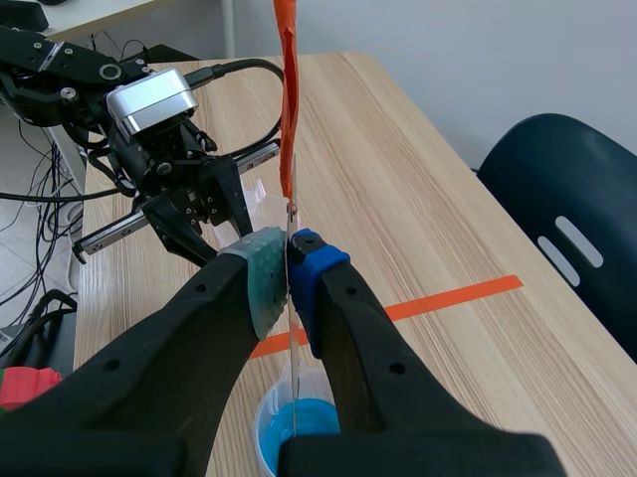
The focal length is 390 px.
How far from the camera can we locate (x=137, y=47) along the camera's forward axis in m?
1.416

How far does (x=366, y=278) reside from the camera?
49.3 cm

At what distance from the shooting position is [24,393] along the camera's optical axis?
0.349 meters

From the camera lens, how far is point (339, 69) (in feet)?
2.767

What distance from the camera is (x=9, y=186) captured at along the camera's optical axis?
151.5cm

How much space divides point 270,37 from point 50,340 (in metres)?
1.113

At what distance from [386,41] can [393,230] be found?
628 mm

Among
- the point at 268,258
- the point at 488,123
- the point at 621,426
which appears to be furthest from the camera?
the point at 488,123

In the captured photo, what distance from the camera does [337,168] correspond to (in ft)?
2.052

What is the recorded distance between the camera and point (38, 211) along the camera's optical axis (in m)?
1.461

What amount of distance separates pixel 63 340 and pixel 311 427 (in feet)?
1.071

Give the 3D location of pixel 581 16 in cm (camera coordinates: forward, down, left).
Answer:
(70.7, -40.6, -47.3)

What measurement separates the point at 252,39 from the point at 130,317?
1.168m

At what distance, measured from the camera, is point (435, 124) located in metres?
1.019

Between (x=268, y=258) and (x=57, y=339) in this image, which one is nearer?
(x=268, y=258)

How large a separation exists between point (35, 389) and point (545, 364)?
0.523 metres

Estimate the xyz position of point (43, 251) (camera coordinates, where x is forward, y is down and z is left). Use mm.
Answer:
(1334, 54, 977)

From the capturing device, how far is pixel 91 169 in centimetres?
57.7

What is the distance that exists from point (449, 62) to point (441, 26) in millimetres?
81

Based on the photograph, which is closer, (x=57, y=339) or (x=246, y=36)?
(x=57, y=339)

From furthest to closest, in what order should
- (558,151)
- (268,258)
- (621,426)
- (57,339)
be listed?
1. (558,151)
2. (57,339)
3. (621,426)
4. (268,258)

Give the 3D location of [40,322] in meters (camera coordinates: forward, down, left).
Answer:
(0.471, 0.106, 0.349)

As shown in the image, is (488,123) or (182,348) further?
(488,123)
